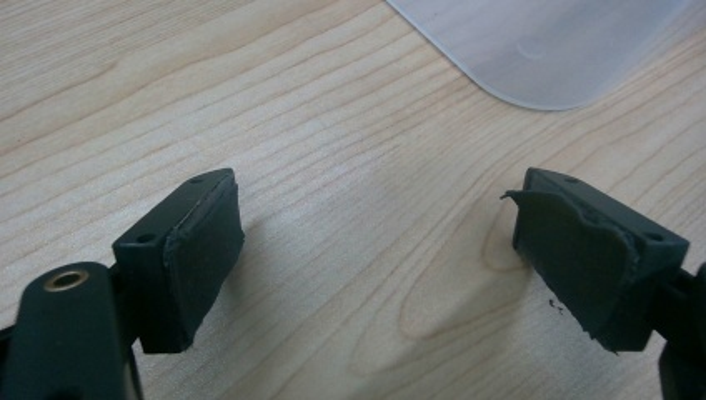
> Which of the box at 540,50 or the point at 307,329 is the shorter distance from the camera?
point at 307,329
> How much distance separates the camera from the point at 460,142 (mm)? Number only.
118
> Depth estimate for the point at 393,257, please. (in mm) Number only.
103
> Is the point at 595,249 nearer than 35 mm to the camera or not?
no
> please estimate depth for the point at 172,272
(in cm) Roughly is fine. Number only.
6
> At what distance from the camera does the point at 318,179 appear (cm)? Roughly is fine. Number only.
11
